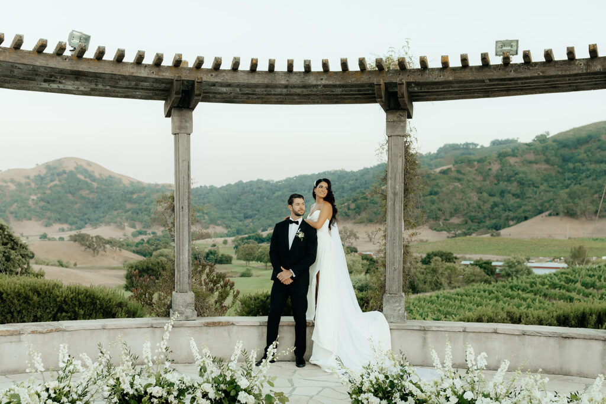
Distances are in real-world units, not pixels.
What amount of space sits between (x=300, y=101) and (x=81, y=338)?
10.2 feet

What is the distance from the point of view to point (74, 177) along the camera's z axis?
25.1m

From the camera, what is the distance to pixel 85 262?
19047 millimetres

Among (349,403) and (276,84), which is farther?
(276,84)

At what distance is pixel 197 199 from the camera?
1927 cm

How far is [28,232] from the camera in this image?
21.7 m

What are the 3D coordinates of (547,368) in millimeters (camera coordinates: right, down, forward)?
(2229, 1518, 4805)

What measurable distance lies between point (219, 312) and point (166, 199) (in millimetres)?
1482

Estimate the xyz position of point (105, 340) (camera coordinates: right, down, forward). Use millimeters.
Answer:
(-1854, 1297, 4930)

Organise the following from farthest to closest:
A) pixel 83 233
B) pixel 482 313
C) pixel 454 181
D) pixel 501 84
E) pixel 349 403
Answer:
1. pixel 454 181
2. pixel 83 233
3. pixel 482 313
4. pixel 501 84
5. pixel 349 403

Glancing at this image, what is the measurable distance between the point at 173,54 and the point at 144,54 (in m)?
0.25

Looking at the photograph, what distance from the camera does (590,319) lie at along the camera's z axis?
17.1 ft

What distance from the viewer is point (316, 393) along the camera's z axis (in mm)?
4102

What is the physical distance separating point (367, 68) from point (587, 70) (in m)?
2.04

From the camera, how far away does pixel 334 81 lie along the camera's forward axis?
16.4ft

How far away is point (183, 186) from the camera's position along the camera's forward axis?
5.14 m

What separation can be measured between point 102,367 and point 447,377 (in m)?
1.96

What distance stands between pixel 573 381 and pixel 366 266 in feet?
24.8

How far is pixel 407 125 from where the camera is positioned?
5.63 meters

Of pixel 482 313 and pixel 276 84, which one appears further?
pixel 482 313

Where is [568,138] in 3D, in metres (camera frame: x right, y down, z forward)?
(14.83, -3.57, 29.41)

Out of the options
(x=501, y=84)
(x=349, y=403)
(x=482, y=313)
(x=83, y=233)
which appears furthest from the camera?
(x=83, y=233)
